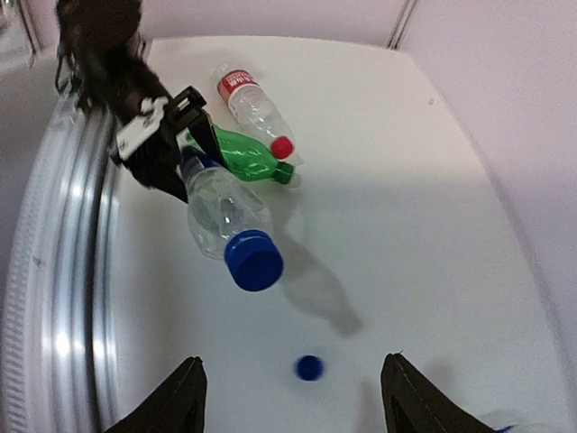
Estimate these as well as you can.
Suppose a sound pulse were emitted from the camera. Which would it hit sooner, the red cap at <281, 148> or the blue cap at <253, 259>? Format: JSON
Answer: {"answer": "the blue cap"}
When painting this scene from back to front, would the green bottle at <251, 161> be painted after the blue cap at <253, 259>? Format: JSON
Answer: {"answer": "no"}
